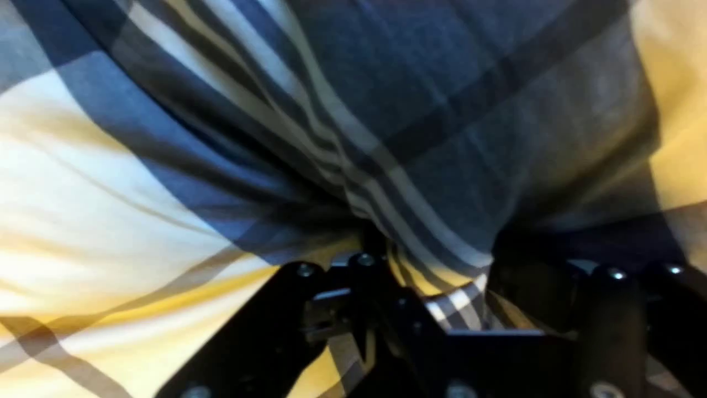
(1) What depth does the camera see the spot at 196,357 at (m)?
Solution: 0.09
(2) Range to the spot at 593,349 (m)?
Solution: 0.08
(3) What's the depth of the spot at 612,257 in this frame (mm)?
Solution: 136
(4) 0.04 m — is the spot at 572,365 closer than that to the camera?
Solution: No.
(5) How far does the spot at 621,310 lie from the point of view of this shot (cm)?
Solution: 9
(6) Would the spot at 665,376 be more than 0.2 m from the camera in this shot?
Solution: No.
